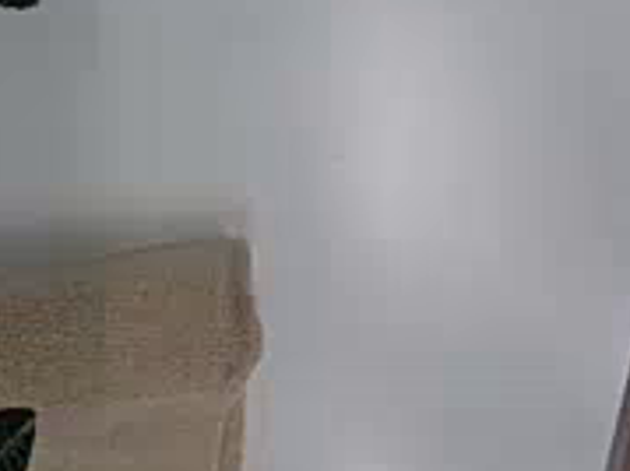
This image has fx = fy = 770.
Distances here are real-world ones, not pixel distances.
### Please give distance of the spot at pixel (x=216, y=166) from the spot at pixel (x=68, y=54).
approximately 0.076m

### Which is nearer in depth, the spot at pixel (x=547, y=332) or the spot at pixel (x=364, y=93)?
the spot at pixel (x=364, y=93)

### Looking at this photo, what's the depth of the spot at pixel (x=68, y=54)?
approximately 0.252m

### Camera distance of the spot at pixel (x=100, y=65)?
approximately 0.260m

### What's nearer the camera in this picture, the spot at pixel (x=131, y=325) or the spot at pixel (x=480, y=22)?
the spot at pixel (x=131, y=325)

